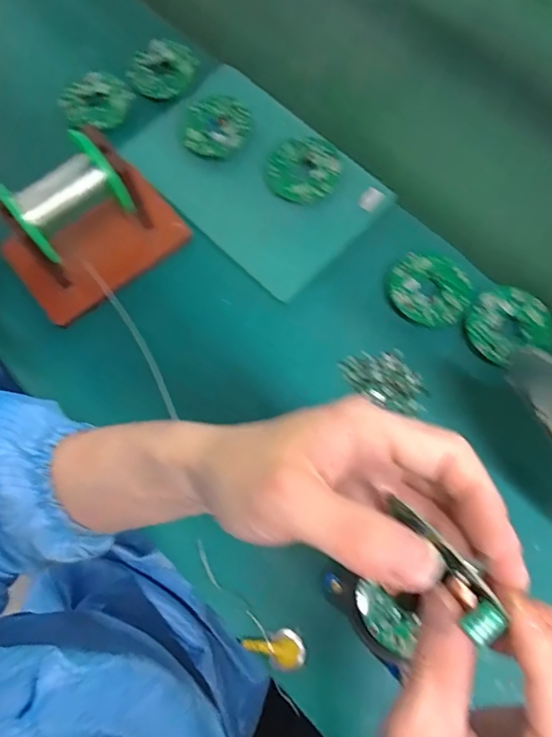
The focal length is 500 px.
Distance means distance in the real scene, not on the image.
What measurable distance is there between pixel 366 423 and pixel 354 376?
21.2 centimetres

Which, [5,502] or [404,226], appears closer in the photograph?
[5,502]

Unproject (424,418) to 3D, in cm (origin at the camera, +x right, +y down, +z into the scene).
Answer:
(11.8, 4.0, 40.1)

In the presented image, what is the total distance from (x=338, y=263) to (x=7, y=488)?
30.4 cm

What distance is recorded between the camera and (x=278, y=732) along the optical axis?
48.4cm

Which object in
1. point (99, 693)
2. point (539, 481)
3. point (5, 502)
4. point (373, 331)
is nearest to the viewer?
point (5, 502)

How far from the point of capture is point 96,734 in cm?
30.1

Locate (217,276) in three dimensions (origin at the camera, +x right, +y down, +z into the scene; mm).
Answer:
(-49, -78, 428)

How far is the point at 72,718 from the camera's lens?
282 millimetres

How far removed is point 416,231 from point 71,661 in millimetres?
402

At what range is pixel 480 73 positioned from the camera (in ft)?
1.668

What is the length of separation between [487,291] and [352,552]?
307 millimetres

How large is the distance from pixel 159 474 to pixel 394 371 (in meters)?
0.233

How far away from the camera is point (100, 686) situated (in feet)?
0.970

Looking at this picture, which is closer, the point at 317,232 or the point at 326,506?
the point at 326,506

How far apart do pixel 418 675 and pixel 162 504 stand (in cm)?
13.0

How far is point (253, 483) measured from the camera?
0.604 ft

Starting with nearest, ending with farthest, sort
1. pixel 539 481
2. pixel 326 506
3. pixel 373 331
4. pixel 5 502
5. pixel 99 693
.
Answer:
pixel 326 506
pixel 5 502
pixel 99 693
pixel 539 481
pixel 373 331

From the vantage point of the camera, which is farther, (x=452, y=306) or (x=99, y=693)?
(x=452, y=306)

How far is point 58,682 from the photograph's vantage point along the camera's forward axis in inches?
10.28

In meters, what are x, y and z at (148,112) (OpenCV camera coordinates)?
(-0.121, -0.243, 0.479)

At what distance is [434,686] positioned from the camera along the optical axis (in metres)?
0.182

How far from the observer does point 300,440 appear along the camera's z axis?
197 millimetres
